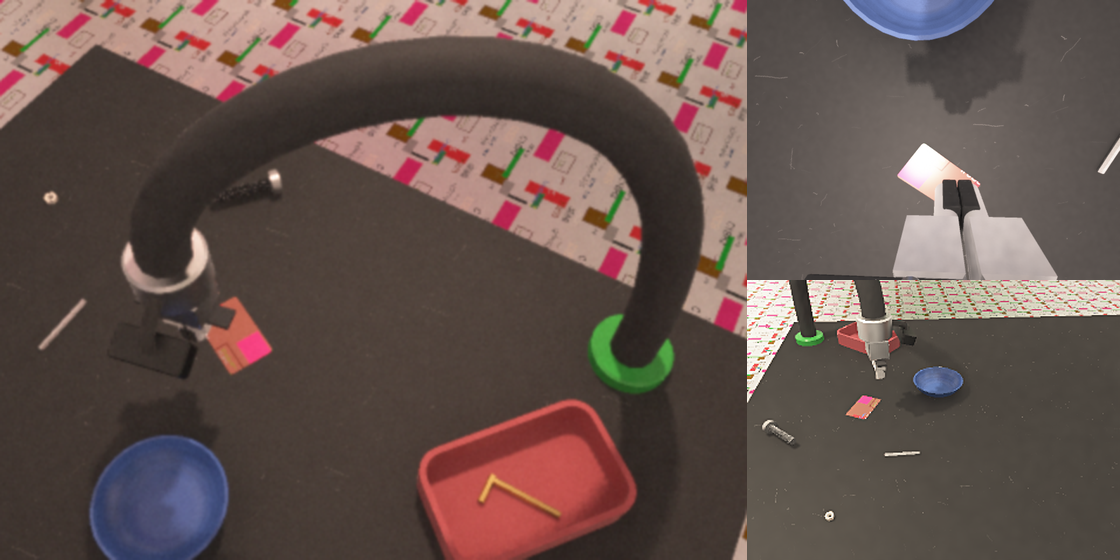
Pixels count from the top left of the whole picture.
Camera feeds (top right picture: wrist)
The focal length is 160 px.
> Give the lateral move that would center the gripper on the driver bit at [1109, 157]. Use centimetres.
Right by 17.5 centimetres.
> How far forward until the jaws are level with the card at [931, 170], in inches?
Around 3.4 inches.
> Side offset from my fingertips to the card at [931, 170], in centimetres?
Left by 2.0 centimetres.
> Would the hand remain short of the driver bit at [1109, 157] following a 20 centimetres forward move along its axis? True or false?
False.
